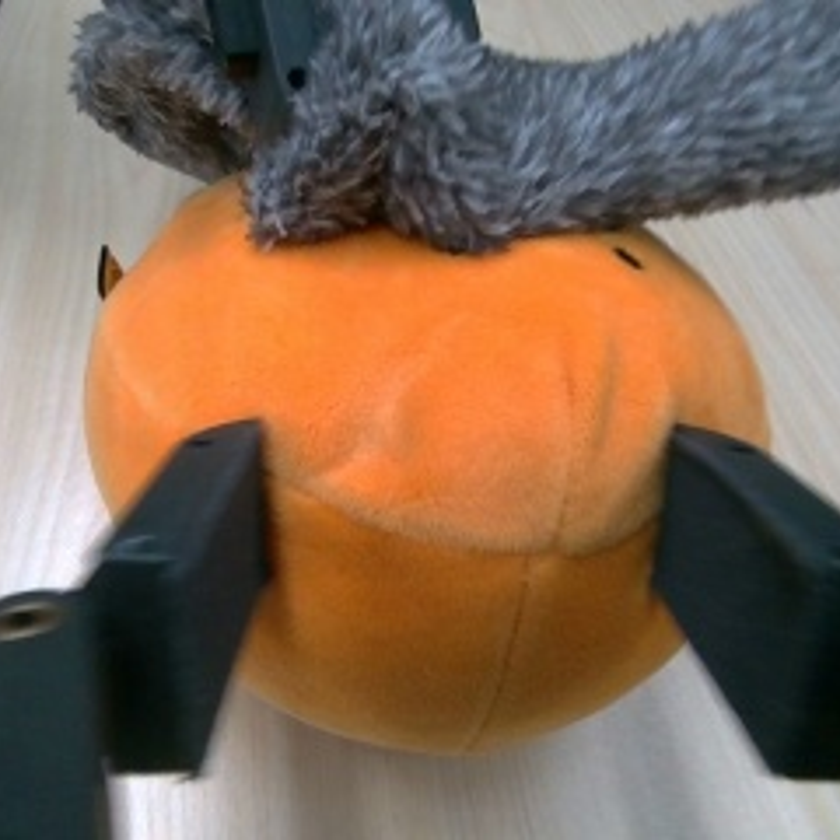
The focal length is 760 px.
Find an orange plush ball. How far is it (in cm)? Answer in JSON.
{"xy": [470, 390], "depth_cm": 8.7}
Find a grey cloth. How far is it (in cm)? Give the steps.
Pixel: (460, 141)
Opposite edges: (498, 50), (498, 246)
Span in pixels = 246 - 50 = 196 px
Real span ≈ 2.5 cm
Distance from the camera = focal length × real span / span in pixels = 760 × 2.5 / 196 = 9.7 cm
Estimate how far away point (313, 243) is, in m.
0.100
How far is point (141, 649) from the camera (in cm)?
6.6
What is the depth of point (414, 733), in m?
0.095
